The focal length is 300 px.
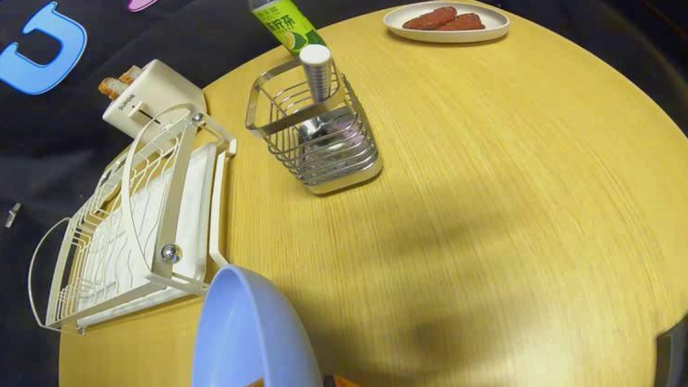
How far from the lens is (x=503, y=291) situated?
15.3 cm

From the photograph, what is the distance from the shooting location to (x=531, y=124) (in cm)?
22.2

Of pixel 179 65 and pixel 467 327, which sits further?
pixel 179 65

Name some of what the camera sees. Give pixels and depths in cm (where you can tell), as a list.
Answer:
- wire basket (319,134)
- toaster (152,97): 39.0 cm
- worktop (489,221): 18.5 cm
- wooden tabletop (535,193): 18.3 cm
- white dish rack (131,230): 16.6 cm
- green bottle (282,17)

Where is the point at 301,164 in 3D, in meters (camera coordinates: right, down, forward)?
(-0.032, -0.026, 0.228)

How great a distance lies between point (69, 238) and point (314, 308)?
1.737 feet

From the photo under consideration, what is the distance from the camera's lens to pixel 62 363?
313mm

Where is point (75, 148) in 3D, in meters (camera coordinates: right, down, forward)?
(-0.830, -0.242, 0.674)

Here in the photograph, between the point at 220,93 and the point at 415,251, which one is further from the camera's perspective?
the point at 220,93

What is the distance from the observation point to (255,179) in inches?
12.77

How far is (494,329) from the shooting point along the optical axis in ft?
0.459

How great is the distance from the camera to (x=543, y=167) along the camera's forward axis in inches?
7.60

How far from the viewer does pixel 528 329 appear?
0.131m

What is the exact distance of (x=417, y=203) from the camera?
0.217 m

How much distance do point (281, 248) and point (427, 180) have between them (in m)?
0.136

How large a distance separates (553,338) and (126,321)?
0.448m

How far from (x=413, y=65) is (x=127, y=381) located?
571mm

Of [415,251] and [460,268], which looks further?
[415,251]
